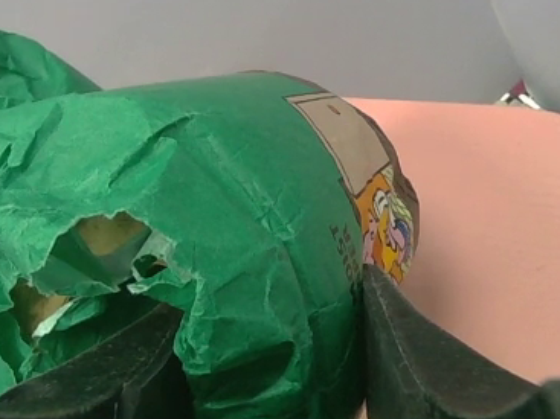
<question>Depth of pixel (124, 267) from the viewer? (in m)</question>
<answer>0.110</answer>
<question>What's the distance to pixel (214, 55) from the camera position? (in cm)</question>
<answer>50.4</answer>
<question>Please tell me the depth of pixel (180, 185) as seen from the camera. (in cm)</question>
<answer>10.6</answer>
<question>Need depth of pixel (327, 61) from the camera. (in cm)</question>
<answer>55.7</answer>
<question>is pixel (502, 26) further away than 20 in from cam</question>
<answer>yes</answer>
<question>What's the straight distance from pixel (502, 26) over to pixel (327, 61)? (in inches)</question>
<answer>8.3</answer>
